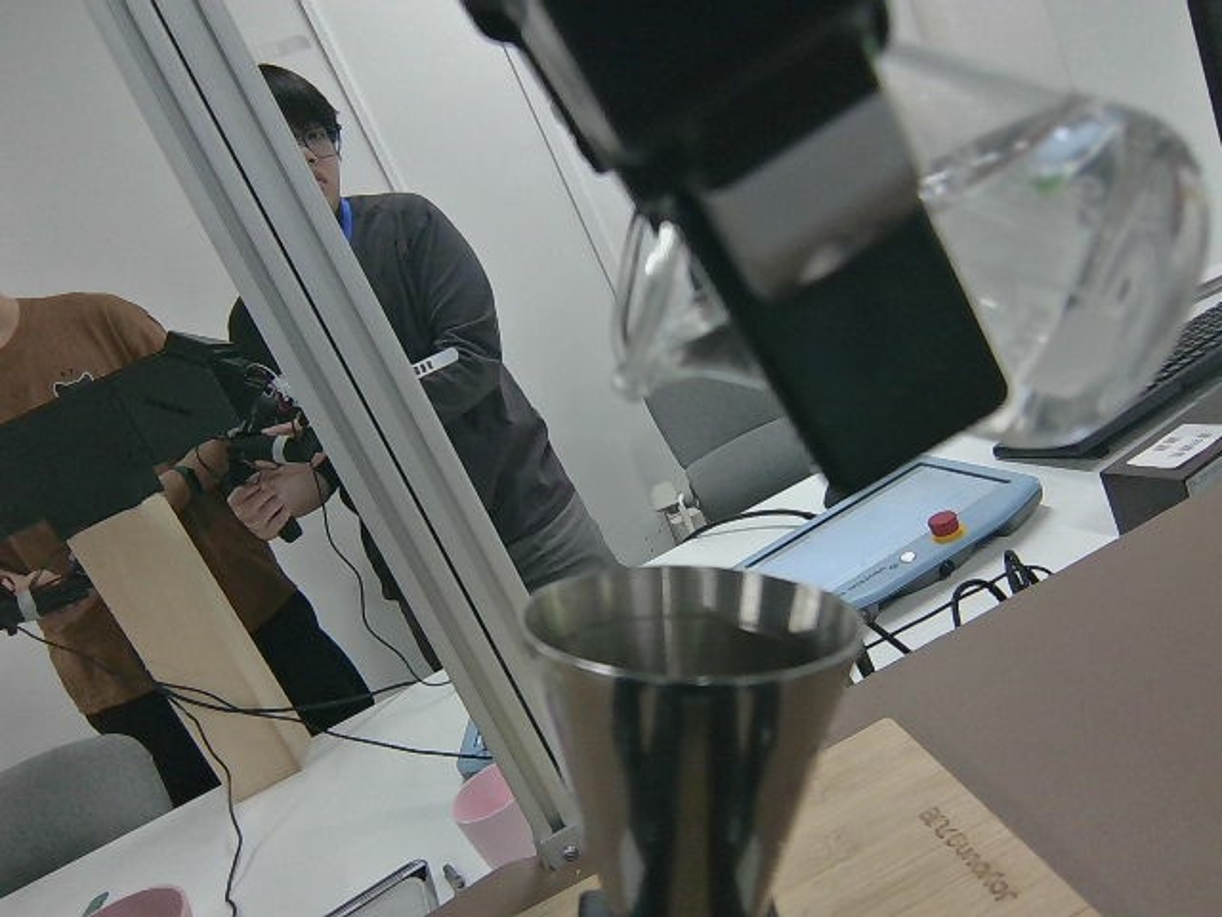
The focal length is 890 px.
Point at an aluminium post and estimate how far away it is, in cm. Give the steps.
Position in the image: (327, 383)
Endpoints: (320, 432), (416, 382)
Size in the image = sqrt((416 - 320)^2 + (432 - 382)^2) = 108 px
Actual size: about 5.9 cm
Depth = focal length * actual size / size in the image = 890 * 5.9 / 108 = 48.6 cm
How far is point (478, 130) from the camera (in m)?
2.322
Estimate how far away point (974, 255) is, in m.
0.164
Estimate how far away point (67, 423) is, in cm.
102.9
